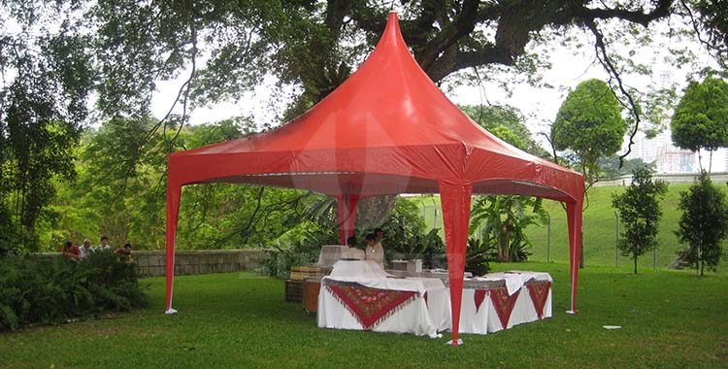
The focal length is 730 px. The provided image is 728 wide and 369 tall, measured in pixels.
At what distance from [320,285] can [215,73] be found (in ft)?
21.6

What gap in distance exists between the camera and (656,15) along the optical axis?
15.5 m

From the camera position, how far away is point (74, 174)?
12.8 meters

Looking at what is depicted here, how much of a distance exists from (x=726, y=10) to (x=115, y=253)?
9.46 meters

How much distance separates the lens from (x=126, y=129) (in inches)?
582

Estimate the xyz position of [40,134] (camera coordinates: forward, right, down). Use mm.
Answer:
(12164, -5371, -829)

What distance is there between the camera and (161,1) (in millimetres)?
12859

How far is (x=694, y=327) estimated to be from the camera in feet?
32.9

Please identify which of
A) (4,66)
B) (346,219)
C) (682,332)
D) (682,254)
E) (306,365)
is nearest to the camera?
(306,365)

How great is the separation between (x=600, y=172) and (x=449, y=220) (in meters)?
20.0

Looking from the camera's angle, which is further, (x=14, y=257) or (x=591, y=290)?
(x=591, y=290)

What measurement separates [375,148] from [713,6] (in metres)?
5.20

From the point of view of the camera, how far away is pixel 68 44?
12406mm

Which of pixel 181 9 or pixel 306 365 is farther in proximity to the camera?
pixel 181 9

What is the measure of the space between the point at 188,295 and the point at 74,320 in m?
3.71

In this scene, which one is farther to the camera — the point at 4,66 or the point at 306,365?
the point at 4,66

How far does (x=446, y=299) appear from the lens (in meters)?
9.08

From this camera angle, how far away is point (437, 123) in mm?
9664

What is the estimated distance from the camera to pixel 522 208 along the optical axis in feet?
84.0

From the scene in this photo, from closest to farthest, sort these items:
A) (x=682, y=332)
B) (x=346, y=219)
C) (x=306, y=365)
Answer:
1. (x=306, y=365)
2. (x=682, y=332)
3. (x=346, y=219)

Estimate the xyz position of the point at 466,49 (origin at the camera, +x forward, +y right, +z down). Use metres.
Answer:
(18.17, 2.54, -3.36)

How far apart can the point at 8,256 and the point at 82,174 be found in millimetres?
12202

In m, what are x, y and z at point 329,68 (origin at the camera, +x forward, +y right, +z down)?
(15.34, -0.72, -2.43)
